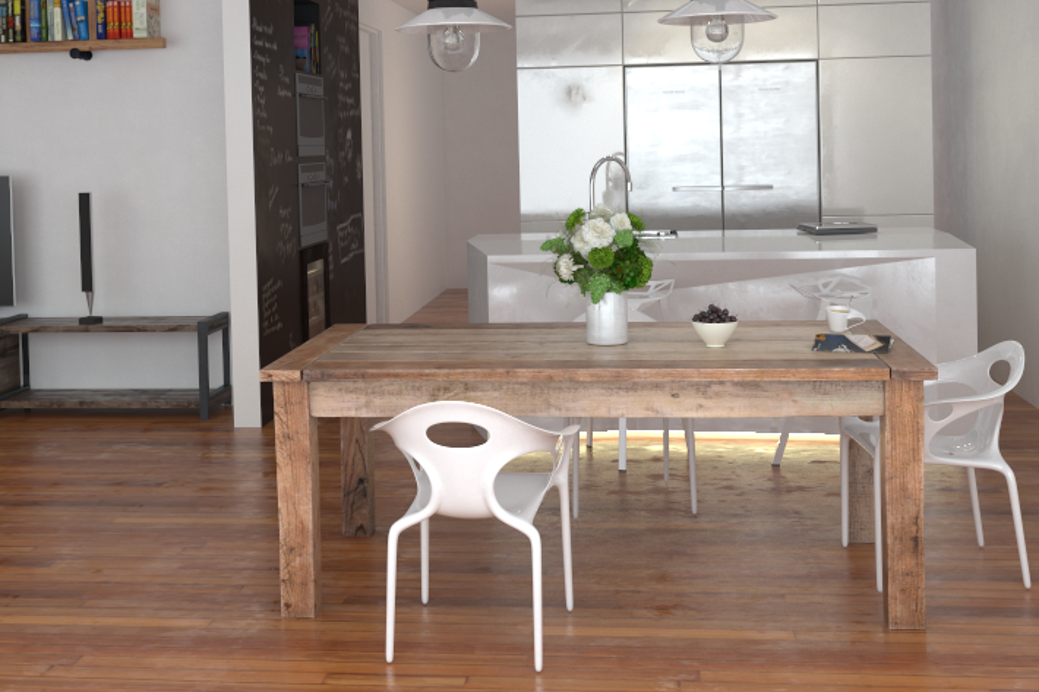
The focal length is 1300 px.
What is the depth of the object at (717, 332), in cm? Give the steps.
Edges: (691, 322), (738, 322)
True size ≈ 14.5 cm
Size in pixels = 738 − 691 = 47 px
Distance from the camera = focal length × true size ÷ size in pixels = 1300 × 14.5 ÷ 47 = 401.1 cm
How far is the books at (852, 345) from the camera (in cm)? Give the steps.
Edges: (813, 342), (891, 344)
True size ≈ 23.5 cm
Size in pixels = √((891 − 813)² + (344 − 342)²) = 78 px
Distance from the camera = focal length × true size ÷ size in pixels = 1300 × 23.5 ÷ 78 = 391.7 cm
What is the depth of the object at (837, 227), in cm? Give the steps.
Edges: (797, 228), (877, 228)
True size ≈ 39.1 cm
Size in pixels = 877 − 797 = 80 px
Distance from the camera = focal length × true size ÷ size in pixels = 1300 × 39.1 ÷ 80 = 635.4 cm
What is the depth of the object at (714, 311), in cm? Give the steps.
Edges: (691, 318), (737, 318)
True size ≈ 14.1 cm
Size in pixels = 737 − 691 = 46 px
Distance from the camera = focal length × true size ÷ size in pixels = 1300 × 14.1 ÷ 46 = 398.5 cm
